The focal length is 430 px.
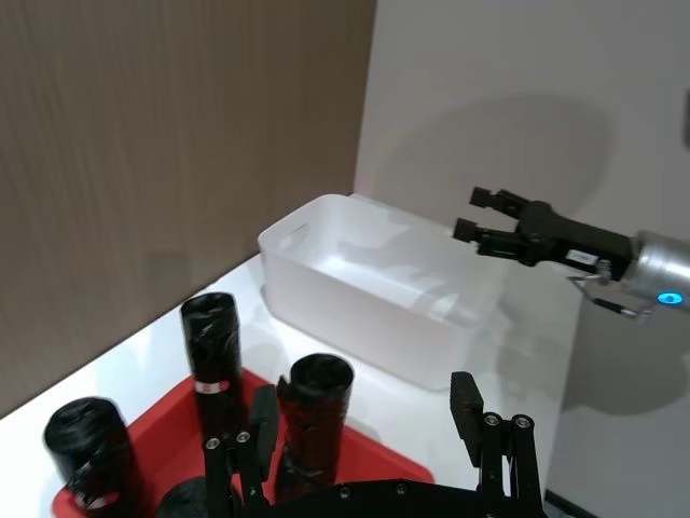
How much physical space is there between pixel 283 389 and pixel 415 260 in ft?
1.250

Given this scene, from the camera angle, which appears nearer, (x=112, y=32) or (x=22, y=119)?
(x=22, y=119)

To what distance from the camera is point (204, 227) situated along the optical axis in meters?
0.580

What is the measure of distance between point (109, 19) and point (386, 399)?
476 mm

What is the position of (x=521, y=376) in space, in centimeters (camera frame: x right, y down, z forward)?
(22.5, 15.8, 54.3)

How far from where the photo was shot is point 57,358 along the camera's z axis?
457 millimetres

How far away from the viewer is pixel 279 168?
0.681m

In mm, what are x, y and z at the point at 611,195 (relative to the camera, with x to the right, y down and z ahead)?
(438, -94, 695)

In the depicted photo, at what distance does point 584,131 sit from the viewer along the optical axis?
2.218 ft

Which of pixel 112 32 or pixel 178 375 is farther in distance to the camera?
pixel 178 375

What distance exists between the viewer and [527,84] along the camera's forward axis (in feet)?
2.261

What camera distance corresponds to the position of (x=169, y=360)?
52.0 cm

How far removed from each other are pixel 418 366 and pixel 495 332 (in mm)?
180

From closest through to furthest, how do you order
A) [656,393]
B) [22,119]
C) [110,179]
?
[22,119]
[110,179]
[656,393]

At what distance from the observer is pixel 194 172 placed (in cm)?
52.9

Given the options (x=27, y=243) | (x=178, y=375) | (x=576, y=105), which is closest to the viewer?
(x=27, y=243)

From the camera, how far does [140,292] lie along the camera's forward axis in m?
0.526

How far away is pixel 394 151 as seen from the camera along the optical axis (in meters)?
0.860

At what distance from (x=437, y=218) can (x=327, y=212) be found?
0.975 ft

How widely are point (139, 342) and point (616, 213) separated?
75.4 centimetres

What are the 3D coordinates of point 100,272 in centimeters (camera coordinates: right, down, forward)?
(-27.1, 2.1, 46.4)

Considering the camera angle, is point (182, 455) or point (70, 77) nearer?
point (70, 77)

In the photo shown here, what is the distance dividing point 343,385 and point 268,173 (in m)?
0.433
